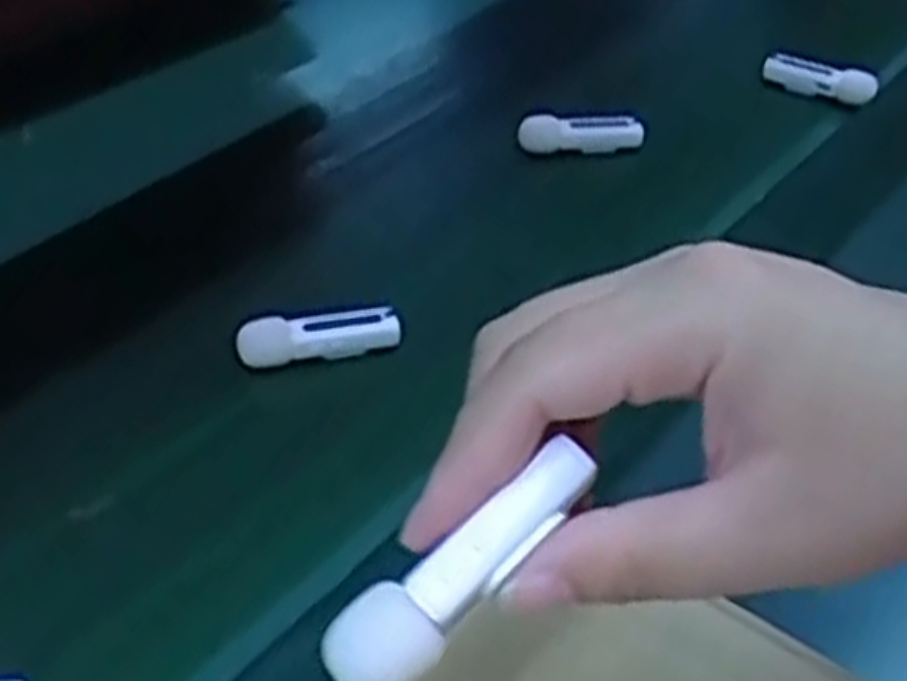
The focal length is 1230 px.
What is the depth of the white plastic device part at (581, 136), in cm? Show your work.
Opposite edges: (516, 133), (644, 133)
True span ≈ 6.8 cm
Span in pixels = 644 - 516 = 128 px
Distance from the camera = focal length · true span / span in pixels = 1230 · 6.8 / 128 = 65.3 cm
